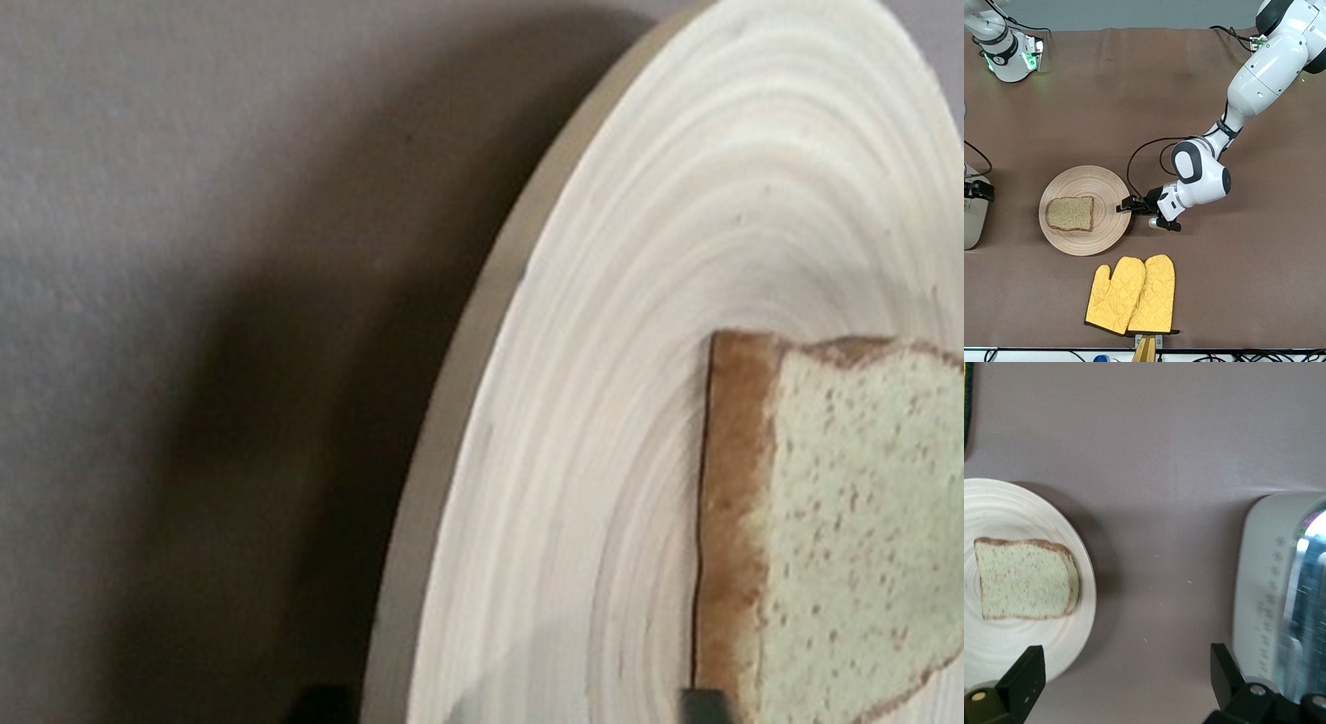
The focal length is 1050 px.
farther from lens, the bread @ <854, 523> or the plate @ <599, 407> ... bread
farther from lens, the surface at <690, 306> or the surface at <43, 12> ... surface at <690, 306>
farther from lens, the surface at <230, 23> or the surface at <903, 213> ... surface at <903, 213>
